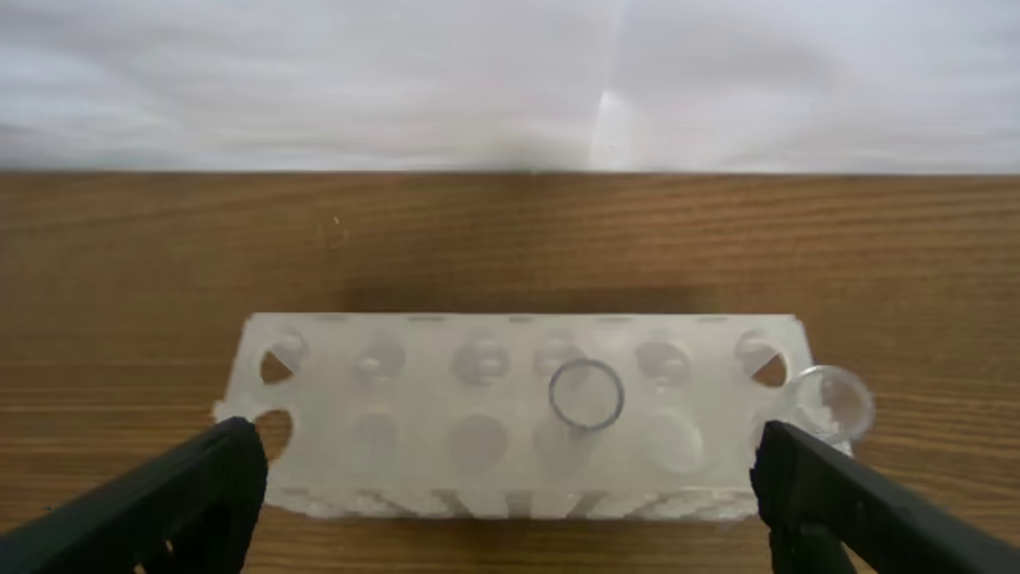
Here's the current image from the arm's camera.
Q: Judging by the image, how wide do you think the test tube at (585, 396) is? Use centimetres. Round it. Tell me briefly.
A: Something like 2 cm.
Q: Find the distance between the test tube at (585, 396) and the rack at (418, 434). Use centimetres. Round it. Tell me briefly.
A: roughly 5 cm
Q: What would a ruler say the test tube at (585, 396) is, lengthwise? Use centimetres. Round it. Tell me briefly.
A: around 3 cm
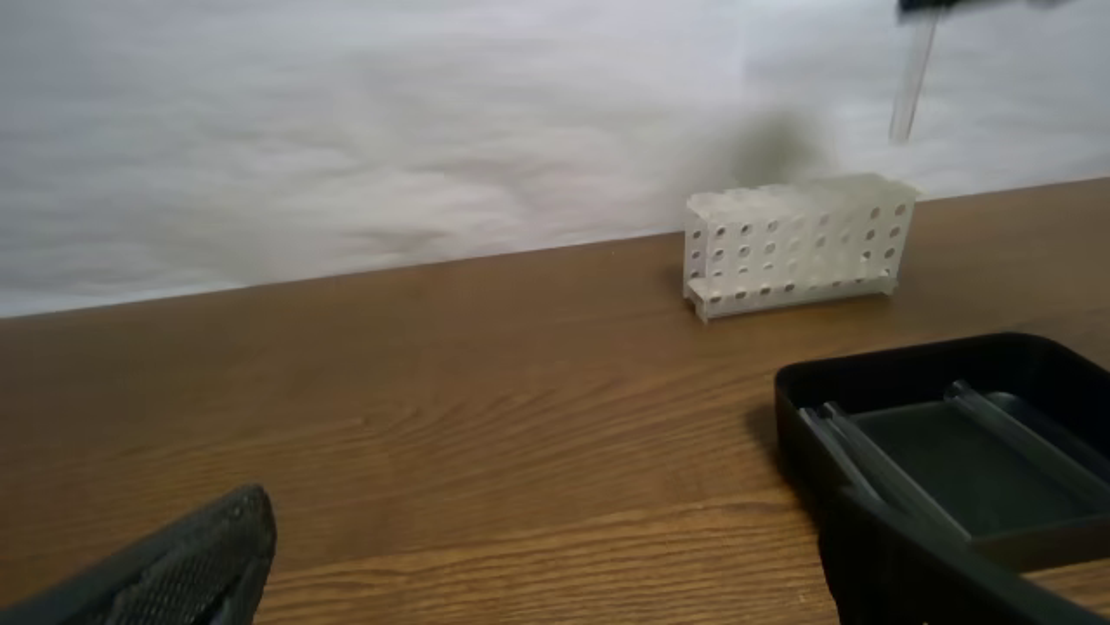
Q: Judging by the image, how wide do you think the white rack at (798, 243) is? Use centimetres. Round it. Tell me briefly.
A: Something like 10 cm.
Q: What would a ruler say the white rack at (798, 243) is, lengthwise? Use centimetres. Round it. Tell me briefly.
A: around 19 cm
